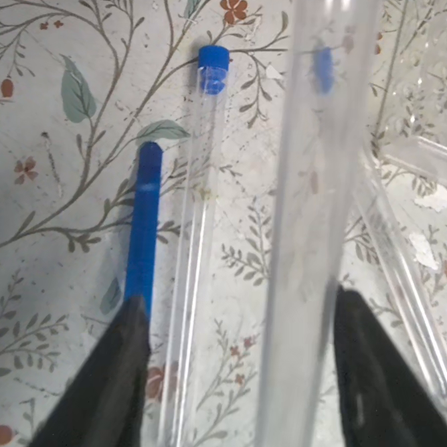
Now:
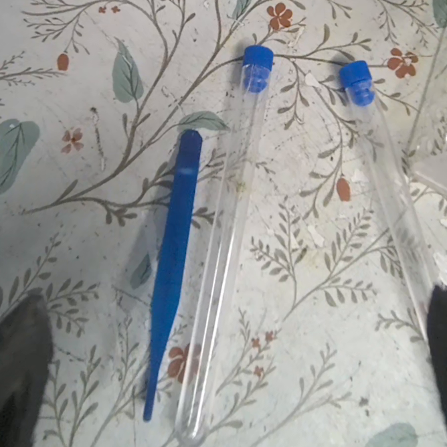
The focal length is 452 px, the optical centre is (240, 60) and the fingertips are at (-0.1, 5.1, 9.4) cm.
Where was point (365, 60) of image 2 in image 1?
[326, 44]
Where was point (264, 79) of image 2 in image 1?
[221, 79]
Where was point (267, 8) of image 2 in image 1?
[220, 1]
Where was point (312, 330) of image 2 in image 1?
[292, 329]
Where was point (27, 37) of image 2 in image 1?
out of view
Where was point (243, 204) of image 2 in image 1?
[211, 212]
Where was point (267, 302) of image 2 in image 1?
[244, 308]
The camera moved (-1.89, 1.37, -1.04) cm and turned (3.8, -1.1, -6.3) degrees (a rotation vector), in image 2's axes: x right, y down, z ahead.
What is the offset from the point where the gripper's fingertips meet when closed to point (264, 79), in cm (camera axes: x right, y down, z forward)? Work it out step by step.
In image 1: (221, 79)
Lens distortion: small
Corrected for the turn = (221, 79) rotated by (-3.8, 1.1, 6.3) degrees = (226, 107)
Shift in x = 226 - 264 = -38 px
Pixels from centre = 226 - 240 = -14 px
Depth = (focal length * move right - pixels from centre * move ahead) / shift = (452 * (-1.89) - (-14) * (-1.04)) / (-38) = (-854.28 - 14.56) / (-38) = -868.84 / (-38) = 22.9 cm
Right of the camera = (x - centre x) * depth / focal length = (264 - 240) * 22.9 / 452 = 1.2 cm
Down from the camera = (y - centre y) * depth / focal length = (79 - 60) * 22.9 / 452 = 1.0 cm
From the fingertips = (right, down, depth) - fingertips = (1.2, 1.0, 22.9) - (-0.1, 5.1, 9.4) = (1.3, -4.1, 13.5) cm
Would the fingertips close on that exact spot? no
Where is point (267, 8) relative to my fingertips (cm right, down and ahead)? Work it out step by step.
In image 1: (220, 1)
Lens distortion: small
Corrected for the turn = (220, 1) rotated by (-3.8, 1.1, 6.3) degrees = (234, 30)
Shift in x = 234 - 267 = -33 px
Pixels from centre = 234 - 240 = -6 px
Depth = (focal length * move right - pixels from centre * move ahead) / shift = (452 * (-1.89) - (-6) * (-1.04)) / (-33) = (-854.28 - 6.24) / (-33) = -860.52 / (-33) = 26.1 cm
Right of the camera: about 1.6 cm
Down from the camera: about -2.8 cm
From the fingertips = (right, down, depth) - fingertips = (1.6, -2.8, 26.1) - (-0.1, 5.1, 9.4) = (1.7, -7.9, 16.7) cm
Would the fingertips close on that exact spot? no
